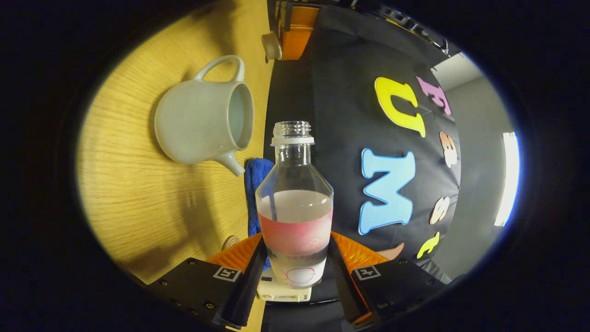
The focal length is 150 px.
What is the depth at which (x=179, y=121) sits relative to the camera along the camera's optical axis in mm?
70

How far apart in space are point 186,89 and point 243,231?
309 millimetres

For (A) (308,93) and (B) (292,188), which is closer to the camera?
(B) (292,188)

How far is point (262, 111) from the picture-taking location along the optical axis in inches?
17.17

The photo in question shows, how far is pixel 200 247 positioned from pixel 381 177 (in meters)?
0.592

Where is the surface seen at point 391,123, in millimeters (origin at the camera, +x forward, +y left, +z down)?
(486, -397, -217)

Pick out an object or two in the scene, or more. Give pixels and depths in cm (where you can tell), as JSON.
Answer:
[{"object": "teapot", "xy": [203, 124], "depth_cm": 7.6}, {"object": "lid", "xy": [271, 45]}, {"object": "water bottle", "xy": [295, 216]}, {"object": "wooden table", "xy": [129, 198]}]

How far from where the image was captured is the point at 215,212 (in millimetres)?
189

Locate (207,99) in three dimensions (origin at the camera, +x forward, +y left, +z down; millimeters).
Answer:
(71, 57, -51)

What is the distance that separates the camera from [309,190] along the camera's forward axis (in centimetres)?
8.6

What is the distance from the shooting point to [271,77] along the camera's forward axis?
47.4 centimetres

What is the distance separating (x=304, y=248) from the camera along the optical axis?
0.086 meters

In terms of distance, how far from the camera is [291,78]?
0.472 meters

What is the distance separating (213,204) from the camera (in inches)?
7.38

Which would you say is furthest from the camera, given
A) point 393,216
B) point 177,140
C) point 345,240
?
point 393,216

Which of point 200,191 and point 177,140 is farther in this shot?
point 200,191

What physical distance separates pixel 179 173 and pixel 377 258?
0.661 ft

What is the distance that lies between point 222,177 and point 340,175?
382 millimetres
